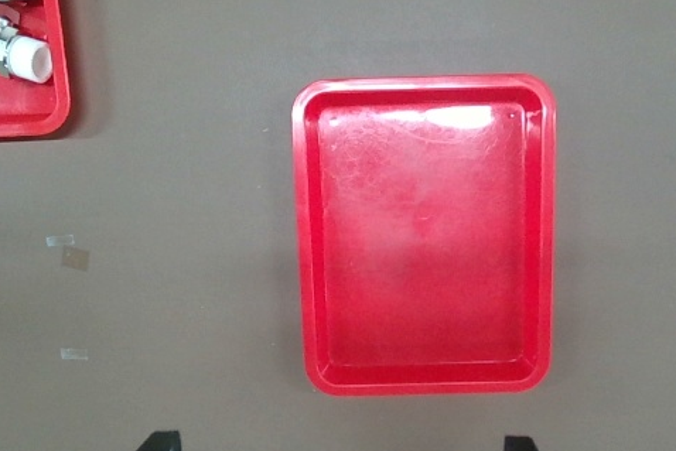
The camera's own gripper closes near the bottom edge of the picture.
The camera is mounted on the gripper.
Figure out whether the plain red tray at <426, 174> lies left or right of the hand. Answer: right
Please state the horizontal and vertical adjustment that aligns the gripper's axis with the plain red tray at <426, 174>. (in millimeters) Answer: 60 mm to the right, 89 mm up
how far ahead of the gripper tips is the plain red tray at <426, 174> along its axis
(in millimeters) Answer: 432 mm
